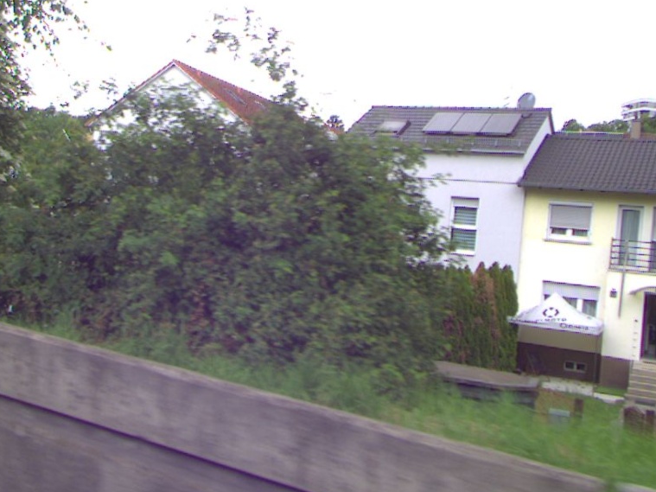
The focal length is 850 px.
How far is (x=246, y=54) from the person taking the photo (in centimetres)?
635

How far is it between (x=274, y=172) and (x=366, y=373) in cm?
157

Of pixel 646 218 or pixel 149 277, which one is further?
pixel 646 218

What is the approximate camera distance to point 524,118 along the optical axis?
34.9 m

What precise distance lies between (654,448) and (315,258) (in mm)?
12116

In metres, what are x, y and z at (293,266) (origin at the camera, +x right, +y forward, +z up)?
(-0.27, 6.33, -0.15)

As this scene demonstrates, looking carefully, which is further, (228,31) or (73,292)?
(73,292)

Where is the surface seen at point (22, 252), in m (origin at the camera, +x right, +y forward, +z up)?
(-2.55, 6.88, -0.06)

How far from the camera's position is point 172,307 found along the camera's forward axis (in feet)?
21.2

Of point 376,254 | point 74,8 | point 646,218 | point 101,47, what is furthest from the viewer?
point 646,218

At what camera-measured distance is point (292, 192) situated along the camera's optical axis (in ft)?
21.2

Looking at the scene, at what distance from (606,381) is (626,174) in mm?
7083

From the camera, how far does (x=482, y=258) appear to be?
32824mm

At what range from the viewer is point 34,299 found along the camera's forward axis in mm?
7685

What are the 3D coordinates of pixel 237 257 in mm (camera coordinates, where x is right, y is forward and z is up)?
(-701, 6457, -80)

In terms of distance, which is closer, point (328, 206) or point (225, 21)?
point (328, 206)

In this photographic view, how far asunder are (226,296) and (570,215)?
89.9ft

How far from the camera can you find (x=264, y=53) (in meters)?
7.18

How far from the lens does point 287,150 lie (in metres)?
6.69

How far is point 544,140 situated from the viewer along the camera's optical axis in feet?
115

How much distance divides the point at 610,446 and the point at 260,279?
16489 millimetres

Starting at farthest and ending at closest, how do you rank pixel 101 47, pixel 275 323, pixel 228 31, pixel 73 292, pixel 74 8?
pixel 74 8, pixel 101 47, pixel 73 292, pixel 228 31, pixel 275 323

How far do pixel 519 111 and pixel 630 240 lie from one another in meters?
7.44
